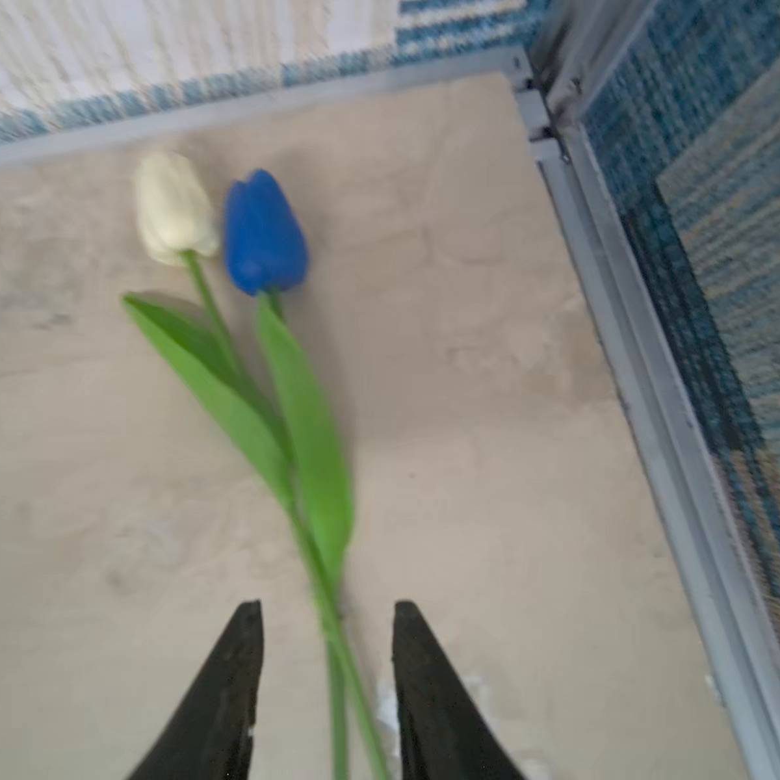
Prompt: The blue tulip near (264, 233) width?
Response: Approximately 3.1 centimetres.

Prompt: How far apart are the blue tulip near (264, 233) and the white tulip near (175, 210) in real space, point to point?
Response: Approximately 3.8 centimetres.

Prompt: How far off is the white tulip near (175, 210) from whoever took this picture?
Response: Approximately 17.3 centimetres.

